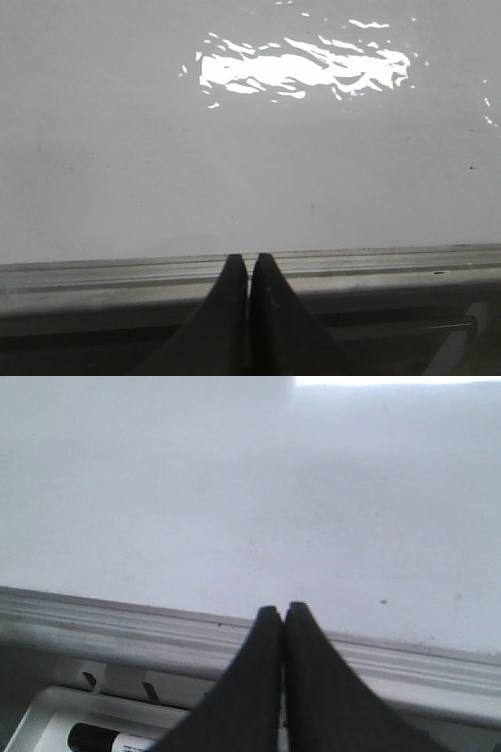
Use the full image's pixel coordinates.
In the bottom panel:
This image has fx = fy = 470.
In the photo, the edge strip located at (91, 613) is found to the left of the gripper.
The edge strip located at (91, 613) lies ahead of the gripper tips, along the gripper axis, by 6.5 centimetres.
